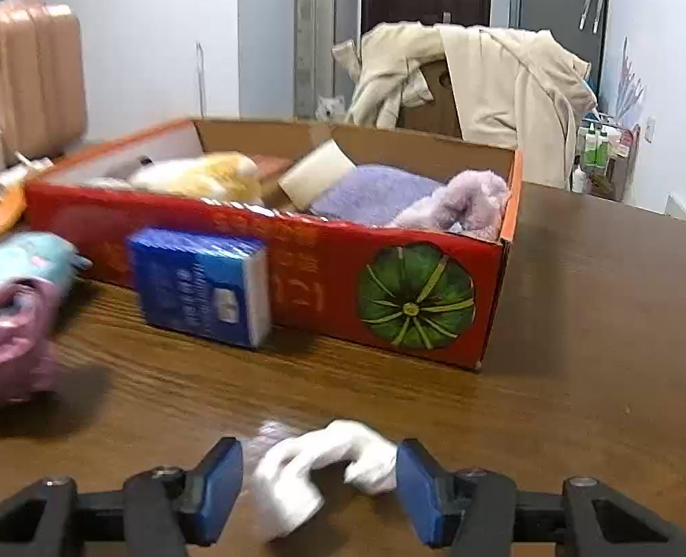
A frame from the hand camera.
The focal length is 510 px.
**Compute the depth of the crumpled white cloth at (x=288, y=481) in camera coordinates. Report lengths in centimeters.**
15.6 cm.

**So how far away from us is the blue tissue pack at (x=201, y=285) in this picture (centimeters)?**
24.4 cm.

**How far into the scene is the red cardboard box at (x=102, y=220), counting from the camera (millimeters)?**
289 mm.

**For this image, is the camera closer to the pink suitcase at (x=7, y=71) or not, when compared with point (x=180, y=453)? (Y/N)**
N.

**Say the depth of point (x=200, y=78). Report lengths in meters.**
2.736 m.

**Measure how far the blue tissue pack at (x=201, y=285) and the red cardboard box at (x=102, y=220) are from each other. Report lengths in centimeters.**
9.9 cm.

